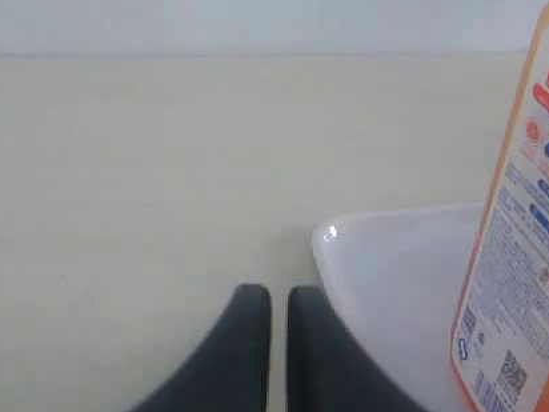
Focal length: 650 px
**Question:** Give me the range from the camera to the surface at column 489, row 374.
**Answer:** 28.6 cm.

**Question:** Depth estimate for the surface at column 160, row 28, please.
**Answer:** 64.5 cm.

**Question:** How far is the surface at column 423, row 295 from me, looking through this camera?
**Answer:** 38.2 cm.

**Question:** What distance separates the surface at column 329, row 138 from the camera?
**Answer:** 53.4 cm.

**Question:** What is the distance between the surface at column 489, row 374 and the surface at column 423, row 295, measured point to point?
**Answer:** 9.8 cm.

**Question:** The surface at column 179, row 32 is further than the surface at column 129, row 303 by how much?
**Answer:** 27.7 cm.

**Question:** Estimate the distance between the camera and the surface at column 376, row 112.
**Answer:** 57.4 cm.

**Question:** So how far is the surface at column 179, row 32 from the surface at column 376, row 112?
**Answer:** 21.9 cm.

